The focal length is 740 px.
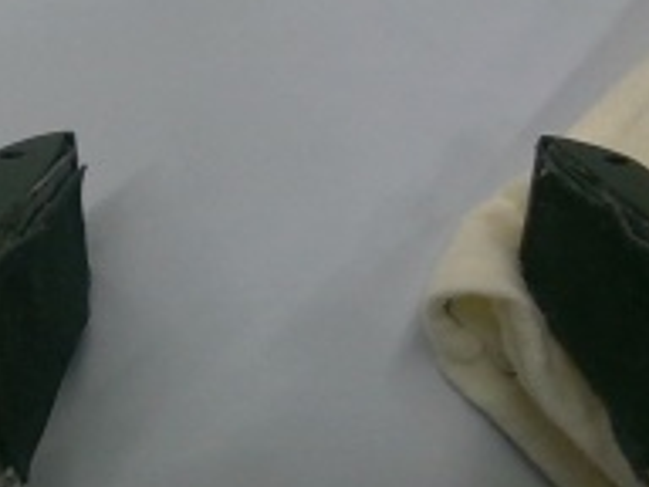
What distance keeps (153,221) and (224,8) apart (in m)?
0.04

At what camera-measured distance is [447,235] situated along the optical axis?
114 mm

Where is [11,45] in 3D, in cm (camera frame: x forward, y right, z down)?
(11.7, -5.3, -3.3)

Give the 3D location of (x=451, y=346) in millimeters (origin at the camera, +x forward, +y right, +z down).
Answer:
(105, 17, 14)

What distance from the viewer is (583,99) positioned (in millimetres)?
128

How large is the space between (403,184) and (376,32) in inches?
1.19

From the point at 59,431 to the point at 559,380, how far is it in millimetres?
63

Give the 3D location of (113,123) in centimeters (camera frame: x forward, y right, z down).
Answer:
(11.4, -3.4, -1.9)

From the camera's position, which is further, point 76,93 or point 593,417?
point 76,93

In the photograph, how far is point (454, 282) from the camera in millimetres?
102

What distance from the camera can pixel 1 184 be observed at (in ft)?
0.25

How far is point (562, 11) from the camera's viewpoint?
136 mm

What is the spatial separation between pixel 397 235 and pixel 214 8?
5.2cm

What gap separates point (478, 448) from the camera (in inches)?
3.99

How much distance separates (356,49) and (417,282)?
0.04 m

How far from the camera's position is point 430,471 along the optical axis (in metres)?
0.10

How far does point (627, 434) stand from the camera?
78 millimetres

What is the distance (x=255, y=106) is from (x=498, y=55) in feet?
0.14

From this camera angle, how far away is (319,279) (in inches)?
4.26
